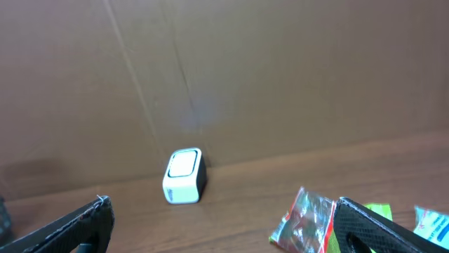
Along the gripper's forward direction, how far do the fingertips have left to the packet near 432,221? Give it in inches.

It's 6.3 inches.

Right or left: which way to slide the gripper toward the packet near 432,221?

Right!

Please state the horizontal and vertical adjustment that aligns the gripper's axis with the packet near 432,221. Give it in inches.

Go 11.4 inches to the right and 7.0 inches down.

